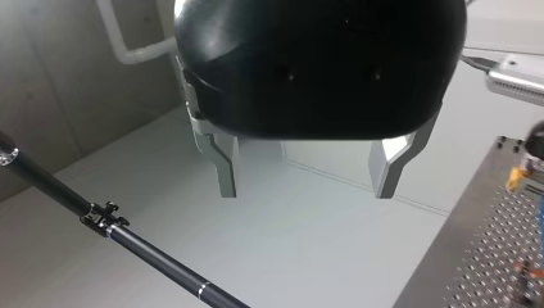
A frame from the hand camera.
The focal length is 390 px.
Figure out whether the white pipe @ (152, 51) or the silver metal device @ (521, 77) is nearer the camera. The silver metal device, I think.
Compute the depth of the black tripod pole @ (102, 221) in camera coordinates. Roughly 750 mm.
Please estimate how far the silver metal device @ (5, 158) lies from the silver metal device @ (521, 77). roughly 694 mm
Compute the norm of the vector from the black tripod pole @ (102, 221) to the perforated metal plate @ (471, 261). My estimate is 642 mm.
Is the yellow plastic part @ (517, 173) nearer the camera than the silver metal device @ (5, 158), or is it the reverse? I'd say the yellow plastic part.
